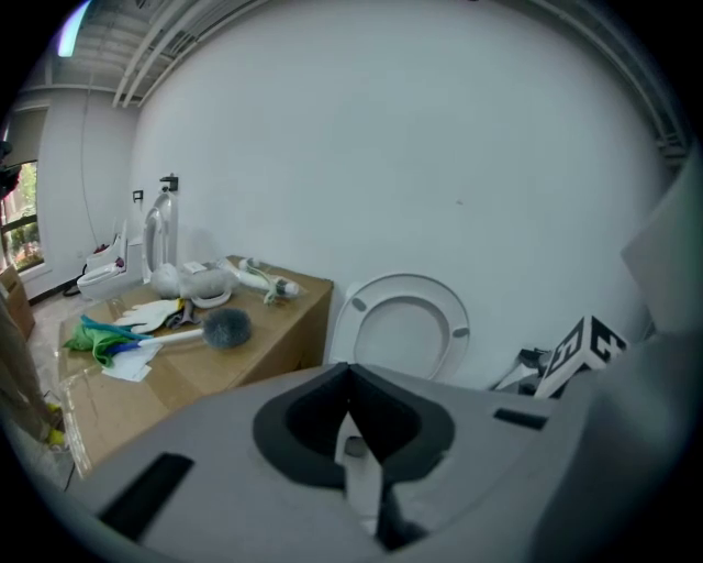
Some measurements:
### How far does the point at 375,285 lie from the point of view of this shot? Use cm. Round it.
39 cm.

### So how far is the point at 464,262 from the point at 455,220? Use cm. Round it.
15 cm.

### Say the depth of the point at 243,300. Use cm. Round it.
46 cm.

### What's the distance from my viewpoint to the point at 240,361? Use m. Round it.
0.26 m.

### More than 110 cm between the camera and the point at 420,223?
No.

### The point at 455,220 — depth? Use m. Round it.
0.49 m.

